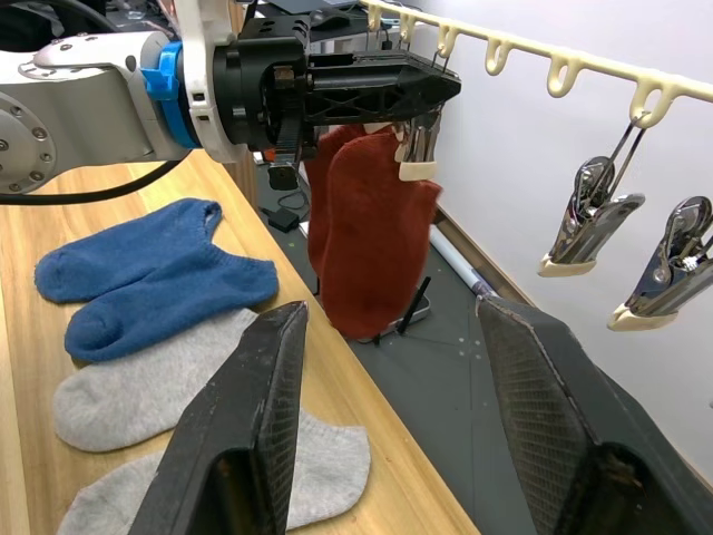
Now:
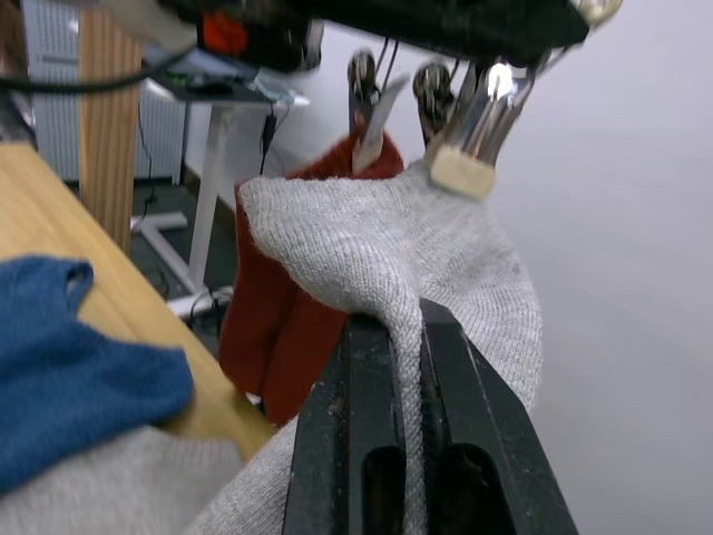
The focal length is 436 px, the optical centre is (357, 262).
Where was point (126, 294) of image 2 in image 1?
[242, 223]
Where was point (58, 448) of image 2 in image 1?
[198, 315]
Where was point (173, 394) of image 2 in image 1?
[263, 290]
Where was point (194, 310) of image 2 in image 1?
hidden
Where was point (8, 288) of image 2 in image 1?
[174, 220]
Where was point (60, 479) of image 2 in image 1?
[200, 332]
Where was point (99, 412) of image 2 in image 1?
[220, 298]
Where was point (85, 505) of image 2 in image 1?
[212, 346]
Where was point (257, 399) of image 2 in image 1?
[316, 297]
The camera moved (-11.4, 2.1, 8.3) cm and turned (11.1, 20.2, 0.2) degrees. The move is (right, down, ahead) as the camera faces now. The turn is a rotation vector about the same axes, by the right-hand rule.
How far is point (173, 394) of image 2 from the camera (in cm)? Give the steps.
Same point in image 1: (263, 290)
Lens distortion: small
Corrected for the turn = (263, 290) rotated by (-11.1, -20.2, -0.2) degrees = (73, 390)
Disparity in x = 73 - 173 = -100 px
Pixels from centre = 73 - 357 = -284 px
Depth = (focal length × move right - pixels from centre × move ahead) / disparity = (436 × (-11.4) - (-284) × 8.3) / (-100) = (-4970.4 - (-2357.2)) / (-100) = -2613.2 / (-100) = 26.1 cm
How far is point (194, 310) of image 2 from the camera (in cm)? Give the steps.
Same point in image 1: hidden, so can't triangulate
Depth ≈ 113.4 cm
